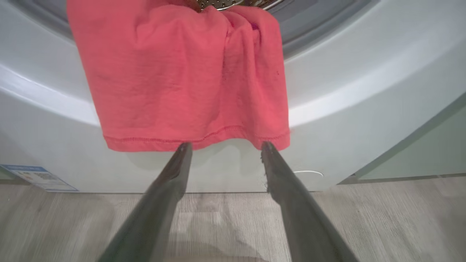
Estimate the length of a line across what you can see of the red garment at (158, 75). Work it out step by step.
Real size ≈ 15.8 cm
Opposite edges: (86, 76), (284, 74)
Apparent size = √((284 − 86)² + (76 − 74)²) = 198 px
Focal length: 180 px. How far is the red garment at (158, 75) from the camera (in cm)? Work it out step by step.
Distance from the camera = focal length × real size / apparent size = 180 × 15.8 / 198 = 14.4 cm
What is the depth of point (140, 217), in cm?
6.2
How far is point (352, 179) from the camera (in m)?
0.462
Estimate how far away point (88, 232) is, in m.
0.332
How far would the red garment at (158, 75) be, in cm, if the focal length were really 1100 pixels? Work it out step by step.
Distance from the camera = focal length × real size / apparent size = 1100 × 15.8 / 198 = 87.8 cm
